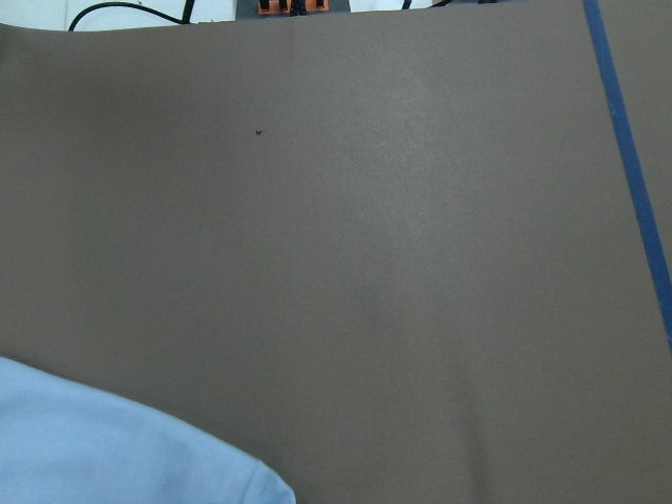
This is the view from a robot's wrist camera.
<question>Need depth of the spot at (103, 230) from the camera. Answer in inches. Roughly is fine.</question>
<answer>Roughly 11 in from the viewpoint.</answer>
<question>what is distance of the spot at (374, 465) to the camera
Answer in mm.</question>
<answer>Approximately 239 mm.</answer>
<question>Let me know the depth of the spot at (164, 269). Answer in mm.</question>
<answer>Approximately 264 mm.</answer>
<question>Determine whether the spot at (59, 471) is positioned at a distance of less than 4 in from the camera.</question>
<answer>No.</answer>
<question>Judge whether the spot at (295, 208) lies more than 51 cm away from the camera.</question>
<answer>No.</answer>
